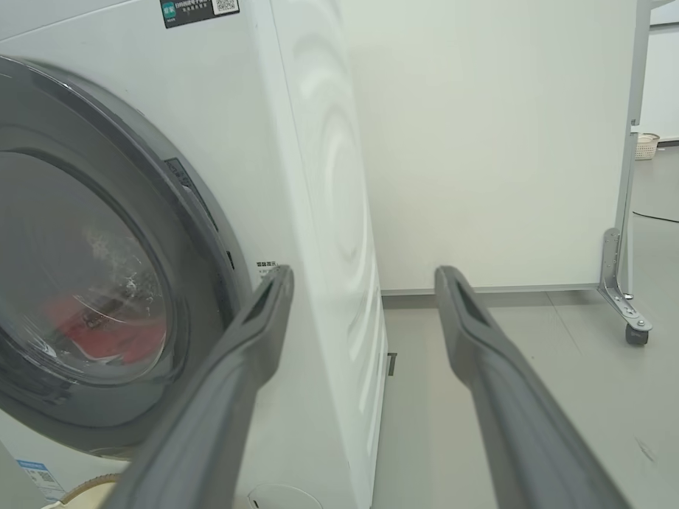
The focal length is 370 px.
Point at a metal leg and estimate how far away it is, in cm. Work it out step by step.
Location: (637, 323)
Endpoints: (603, 243), (637, 344)
Apparent size = √((637 - 603)² + (344 - 243)²) = 107 px
True size ≈ 22.7 cm
Distance from the camera = focal length · true size / apparent size = 370 · 22.7 / 107 = 78.5 cm
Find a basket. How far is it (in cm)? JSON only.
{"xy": [647, 143], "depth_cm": 189.0}
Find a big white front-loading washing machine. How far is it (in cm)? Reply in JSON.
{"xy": [119, 150], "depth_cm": 27.7}
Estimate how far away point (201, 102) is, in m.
0.287
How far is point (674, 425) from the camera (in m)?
0.562
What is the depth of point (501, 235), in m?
0.851
